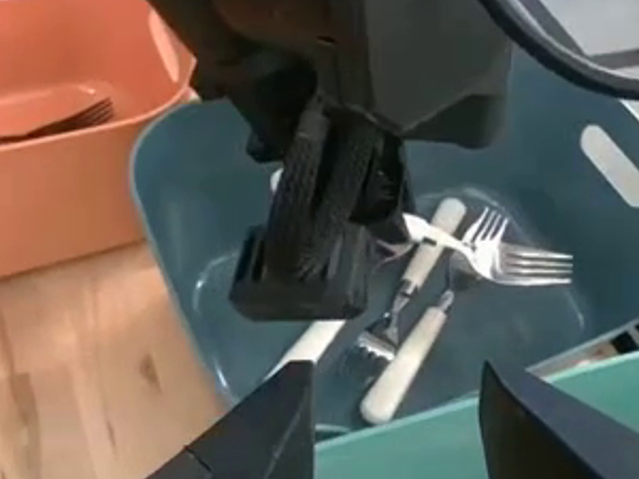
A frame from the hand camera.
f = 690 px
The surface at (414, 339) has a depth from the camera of 408 mm.
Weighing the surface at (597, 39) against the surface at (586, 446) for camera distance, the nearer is the surface at (586, 446).
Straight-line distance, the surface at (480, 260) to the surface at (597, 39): 1933 mm.
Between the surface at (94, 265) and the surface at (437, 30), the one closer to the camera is the surface at (437, 30).
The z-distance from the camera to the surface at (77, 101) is 503 mm.
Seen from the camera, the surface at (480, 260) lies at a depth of 455 mm.
